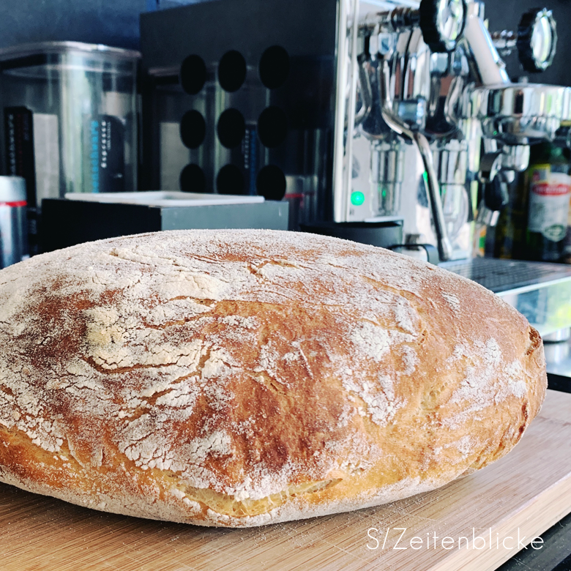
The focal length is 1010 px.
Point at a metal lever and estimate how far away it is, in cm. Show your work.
Position in the image: (425, 161)
Endpoints: (380, 66), (450, 258)
Size in the image = sqrt((450 - 380)**2 + (258 - 66)**2) = 204 px
Physical size ~ 17.7 cm
Depth = focal length * physical size / size in the image = 1010 * 17.7 / 204 = 87.6 cm
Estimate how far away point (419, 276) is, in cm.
56.7
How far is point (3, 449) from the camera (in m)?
0.53
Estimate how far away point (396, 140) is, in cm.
90.9
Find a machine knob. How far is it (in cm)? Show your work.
Position in the image: (536, 40)
Endpoints: (534, 72), (538, 9)
Size in the image = sqrt((538 - 534)**2 + (72 - 9)**2) = 63 px
Physical size ~ 5.7 cm
Depth = focal length * physical size / size in the image = 1010 * 5.7 / 63 = 91.4 cm
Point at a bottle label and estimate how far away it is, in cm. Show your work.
Position in the image: (549, 203)
Endpoints: (547, 165), (550, 239)
Size in the image = sqrt((550 - 547)**2 + (239 - 165)**2) = 74 px
Physical size ~ 8.6 cm
Depth = focal length * physical size / size in the image = 1010 * 8.6 / 74 = 117.4 cm
